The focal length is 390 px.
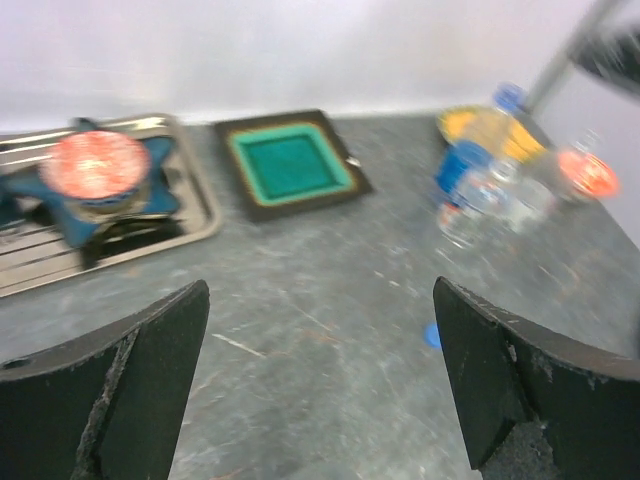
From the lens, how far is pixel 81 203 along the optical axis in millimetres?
485

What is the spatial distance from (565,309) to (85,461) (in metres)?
0.671

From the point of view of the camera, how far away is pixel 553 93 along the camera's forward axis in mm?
872

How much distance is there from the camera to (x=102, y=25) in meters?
0.517

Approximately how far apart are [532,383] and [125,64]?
2.165ft

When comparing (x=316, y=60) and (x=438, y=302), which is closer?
(x=438, y=302)

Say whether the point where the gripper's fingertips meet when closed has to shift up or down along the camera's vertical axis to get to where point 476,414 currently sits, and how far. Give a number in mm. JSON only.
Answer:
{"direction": "down", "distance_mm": 30}

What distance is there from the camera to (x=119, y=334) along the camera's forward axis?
3.66 inches

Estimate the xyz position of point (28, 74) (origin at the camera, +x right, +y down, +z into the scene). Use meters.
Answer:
(-0.414, -0.232, 0.539)

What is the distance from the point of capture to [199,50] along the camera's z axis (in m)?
0.586

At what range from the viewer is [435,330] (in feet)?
1.709

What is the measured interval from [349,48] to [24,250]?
1.857 ft

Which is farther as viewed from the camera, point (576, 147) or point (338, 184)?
point (576, 147)

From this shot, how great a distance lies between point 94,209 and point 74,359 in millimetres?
488

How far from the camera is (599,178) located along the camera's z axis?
28.87 inches

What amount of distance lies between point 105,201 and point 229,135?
0.742 feet

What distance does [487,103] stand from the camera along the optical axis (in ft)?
2.915

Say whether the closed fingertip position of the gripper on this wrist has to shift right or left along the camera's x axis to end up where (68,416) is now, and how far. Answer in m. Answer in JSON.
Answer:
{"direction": "left", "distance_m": 0.044}

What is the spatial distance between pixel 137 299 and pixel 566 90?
927 millimetres

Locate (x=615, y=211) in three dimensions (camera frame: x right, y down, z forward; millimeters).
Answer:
(563, -58, 753)

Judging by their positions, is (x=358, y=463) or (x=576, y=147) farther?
(x=576, y=147)

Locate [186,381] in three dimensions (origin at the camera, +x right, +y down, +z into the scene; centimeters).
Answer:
(-4.6, 4.6, 12.7)

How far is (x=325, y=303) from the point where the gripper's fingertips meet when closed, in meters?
0.379

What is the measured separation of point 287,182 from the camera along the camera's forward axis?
2.006 feet

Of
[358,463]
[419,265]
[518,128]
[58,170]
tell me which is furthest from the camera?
[518,128]

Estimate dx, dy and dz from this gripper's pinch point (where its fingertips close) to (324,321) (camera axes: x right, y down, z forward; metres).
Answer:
(0.000, 0.085, 0.358)

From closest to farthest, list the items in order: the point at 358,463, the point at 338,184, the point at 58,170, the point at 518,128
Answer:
the point at 358,463
the point at 58,170
the point at 338,184
the point at 518,128
